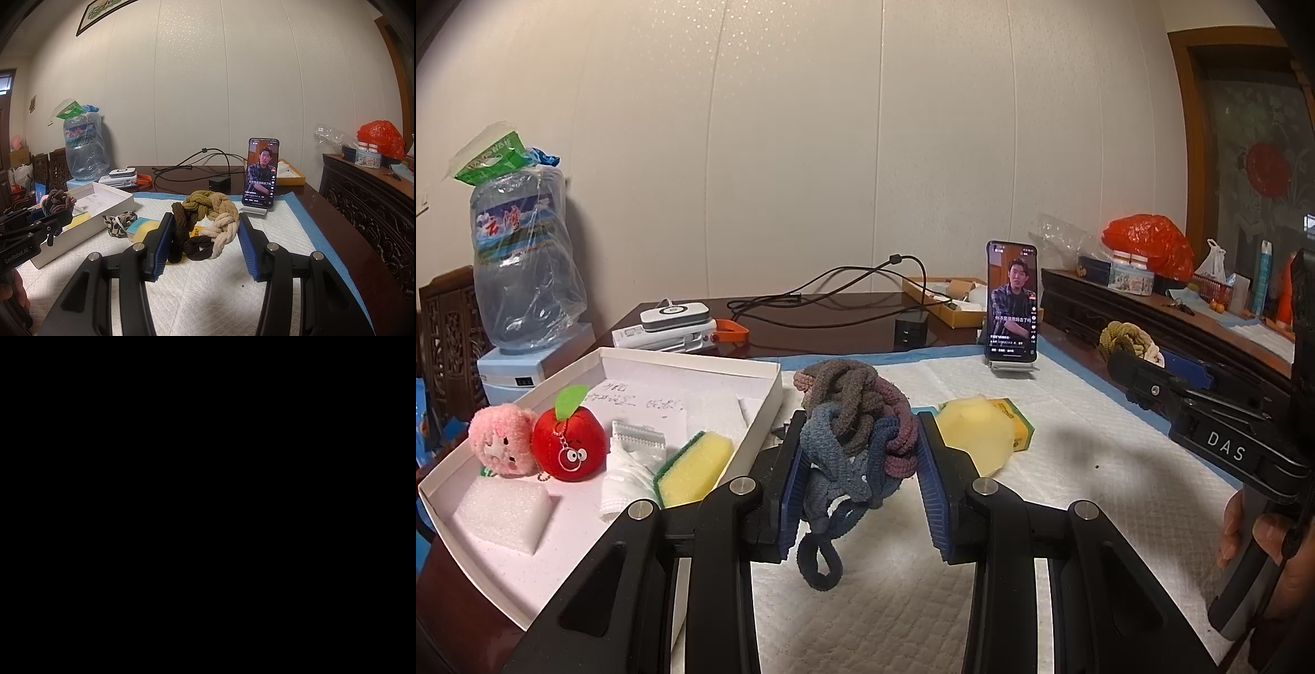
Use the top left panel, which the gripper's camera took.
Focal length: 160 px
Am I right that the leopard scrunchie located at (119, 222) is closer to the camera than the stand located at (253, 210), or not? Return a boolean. True
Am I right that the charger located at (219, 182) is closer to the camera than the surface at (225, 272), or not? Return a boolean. False
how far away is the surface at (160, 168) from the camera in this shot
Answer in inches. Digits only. 31.2
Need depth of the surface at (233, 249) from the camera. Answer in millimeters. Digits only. 234
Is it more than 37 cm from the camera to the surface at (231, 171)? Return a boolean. True
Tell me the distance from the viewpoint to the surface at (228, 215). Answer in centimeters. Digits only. 10.7
